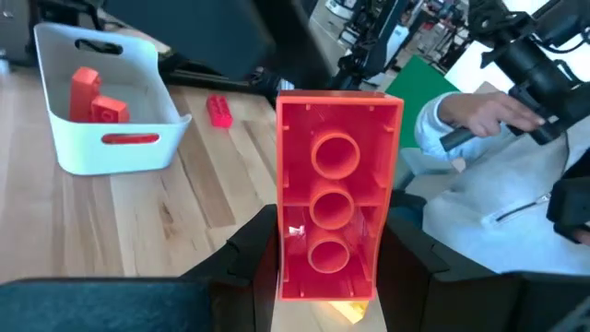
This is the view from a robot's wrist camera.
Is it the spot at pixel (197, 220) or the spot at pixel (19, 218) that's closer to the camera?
the spot at pixel (19, 218)
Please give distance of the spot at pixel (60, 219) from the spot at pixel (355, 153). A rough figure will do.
322 mm
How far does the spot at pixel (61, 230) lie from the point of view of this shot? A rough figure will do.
279 mm
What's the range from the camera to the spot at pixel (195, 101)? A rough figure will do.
517 mm
